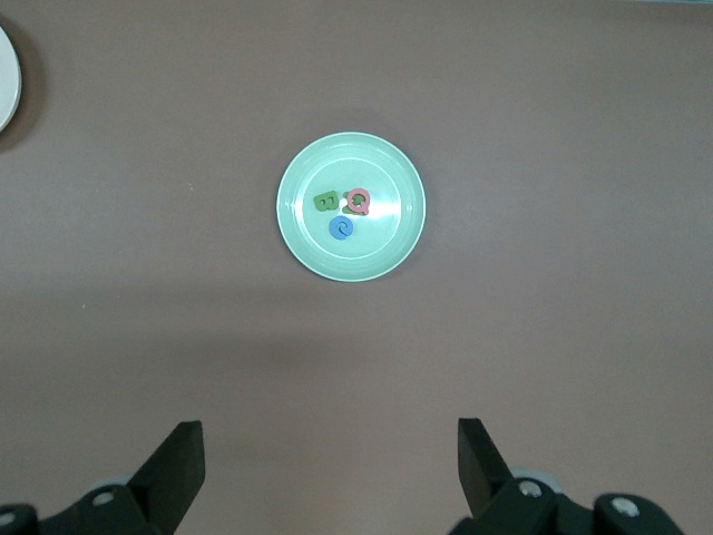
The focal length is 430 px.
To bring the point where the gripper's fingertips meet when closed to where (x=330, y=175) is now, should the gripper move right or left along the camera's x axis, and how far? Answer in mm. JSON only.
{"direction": "left", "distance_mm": 29}

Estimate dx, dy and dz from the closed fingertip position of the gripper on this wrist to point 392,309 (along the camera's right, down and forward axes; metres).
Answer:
(0.058, -0.003, 0.445)

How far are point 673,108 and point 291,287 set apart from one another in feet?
1.938

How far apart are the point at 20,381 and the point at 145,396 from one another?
0.177 metres

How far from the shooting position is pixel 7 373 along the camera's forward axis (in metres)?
0.604

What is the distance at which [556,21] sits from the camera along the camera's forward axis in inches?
23.14

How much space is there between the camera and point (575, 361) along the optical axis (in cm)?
61.8

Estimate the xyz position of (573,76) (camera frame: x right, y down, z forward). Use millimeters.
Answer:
(297, -268, 593)

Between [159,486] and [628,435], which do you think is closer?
[159,486]

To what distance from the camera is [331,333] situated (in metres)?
0.609

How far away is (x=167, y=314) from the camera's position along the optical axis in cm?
60.3

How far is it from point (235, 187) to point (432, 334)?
1.127ft

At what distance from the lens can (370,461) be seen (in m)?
0.623

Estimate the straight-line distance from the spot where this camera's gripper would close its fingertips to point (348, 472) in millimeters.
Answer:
516

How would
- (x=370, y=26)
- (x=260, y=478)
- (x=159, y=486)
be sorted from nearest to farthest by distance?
1. (x=159, y=486)
2. (x=370, y=26)
3. (x=260, y=478)

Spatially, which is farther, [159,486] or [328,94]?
[328,94]

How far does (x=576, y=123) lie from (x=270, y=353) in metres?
0.538

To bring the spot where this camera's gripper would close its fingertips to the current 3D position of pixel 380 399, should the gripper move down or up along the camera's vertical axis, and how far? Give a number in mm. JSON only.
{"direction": "down", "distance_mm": 127}

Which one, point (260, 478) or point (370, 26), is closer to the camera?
point (370, 26)

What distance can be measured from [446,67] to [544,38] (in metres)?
0.142

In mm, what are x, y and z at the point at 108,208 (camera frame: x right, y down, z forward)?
(-347, -83, 592)

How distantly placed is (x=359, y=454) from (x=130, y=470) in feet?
1.084

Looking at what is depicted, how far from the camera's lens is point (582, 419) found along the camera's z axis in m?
0.625

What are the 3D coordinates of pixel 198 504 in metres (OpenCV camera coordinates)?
(-0.233, 0.342, 0.622)

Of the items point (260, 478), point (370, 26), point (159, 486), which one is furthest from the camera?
point (260, 478)

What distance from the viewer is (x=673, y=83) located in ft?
1.956

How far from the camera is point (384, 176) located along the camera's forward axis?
0.592 metres
